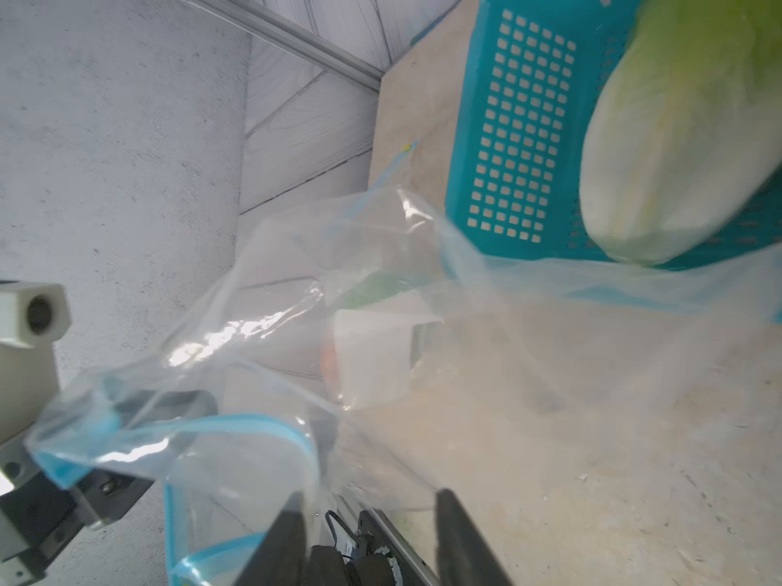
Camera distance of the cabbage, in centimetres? I'd say 14.3 cm.
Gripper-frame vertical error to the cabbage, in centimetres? 11.0 cm up in the wrist view.
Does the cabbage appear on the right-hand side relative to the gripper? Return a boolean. True
